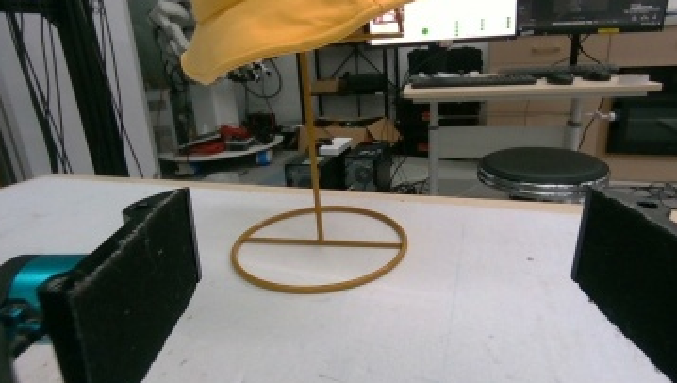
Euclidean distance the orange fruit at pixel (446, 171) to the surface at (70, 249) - No orange fruit in this image.
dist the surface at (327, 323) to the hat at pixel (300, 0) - 200 millimeters.
